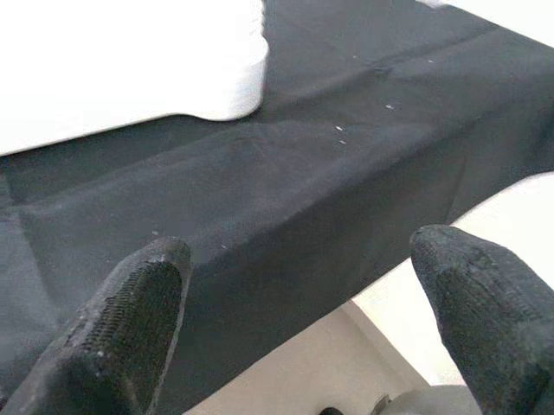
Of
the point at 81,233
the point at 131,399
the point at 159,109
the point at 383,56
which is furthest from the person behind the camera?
the point at 383,56

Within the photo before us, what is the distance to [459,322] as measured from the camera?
75 mm

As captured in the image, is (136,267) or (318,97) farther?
(318,97)

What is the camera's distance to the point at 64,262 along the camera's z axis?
0.17 meters

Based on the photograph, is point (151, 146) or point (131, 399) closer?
point (131, 399)

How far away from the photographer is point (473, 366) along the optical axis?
0.07 metres

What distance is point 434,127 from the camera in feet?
0.88

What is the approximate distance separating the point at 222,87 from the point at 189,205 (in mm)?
87

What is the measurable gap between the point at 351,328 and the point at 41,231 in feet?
2.71

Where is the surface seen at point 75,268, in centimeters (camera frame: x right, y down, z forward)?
(-9.5, 2.9, 16.9)

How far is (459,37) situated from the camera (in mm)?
376

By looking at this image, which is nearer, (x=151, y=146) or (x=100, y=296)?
(x=100, y=296)

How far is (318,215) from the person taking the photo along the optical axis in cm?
21.5

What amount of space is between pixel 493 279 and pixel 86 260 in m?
0.17

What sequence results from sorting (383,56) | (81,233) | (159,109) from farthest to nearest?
(383,56)
(159,109)
(81,233)

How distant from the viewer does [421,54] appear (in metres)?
0.34

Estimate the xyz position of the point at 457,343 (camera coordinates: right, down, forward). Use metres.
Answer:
(0.040, 0.030, 0.077)

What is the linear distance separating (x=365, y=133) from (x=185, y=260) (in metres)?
0.20

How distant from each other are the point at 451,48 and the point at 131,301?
1.301ft

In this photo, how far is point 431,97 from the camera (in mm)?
296

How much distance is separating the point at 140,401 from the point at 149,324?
14 millimetres

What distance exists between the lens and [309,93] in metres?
0.28

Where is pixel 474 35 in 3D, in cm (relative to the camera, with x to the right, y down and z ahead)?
(21.8, -18.8, 38.3)
